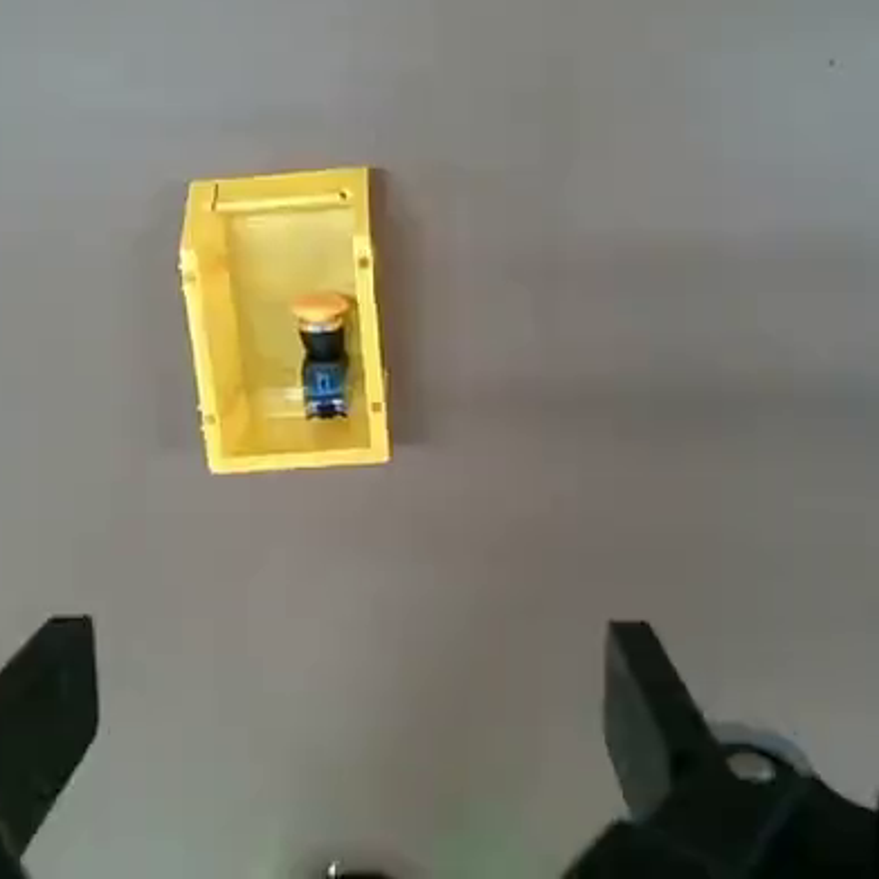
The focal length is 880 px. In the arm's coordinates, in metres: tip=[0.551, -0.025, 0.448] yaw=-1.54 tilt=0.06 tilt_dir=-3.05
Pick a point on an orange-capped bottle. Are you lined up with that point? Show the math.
Orange-capped bottle: at (324, 356)
Going straight down, the gripper lands at: (397, 301)
Gap right in the picture ~ -0.048 m
Gap up in the picture ~ -0.032 m
Picture right, in the arm's axes = (cos(yaw), sin(yaw)) = (cos(-1.54), sin(-1.54)) = (0.031, -1.000)
Picture up, in the arm's axes = (-sin(yaw), cos(yaw)) = (1.000, 0.031)
Move = gap right * picture right + gap up * picture up = -0.048 * (0.031, -1.000) + (-0.032) * (1.000, 0.031) = (-0.033, 0.047) m
Goal = tip + move = (0.551, -0.025) + (-0.033, 0.047) = (0.518, 0.022) m
Distance to move = sqrt((-0.033)**2 + 0.047**2) = 0.057 m
Lined up (within 0.02 m)? 0.057 >= 0.02, so no
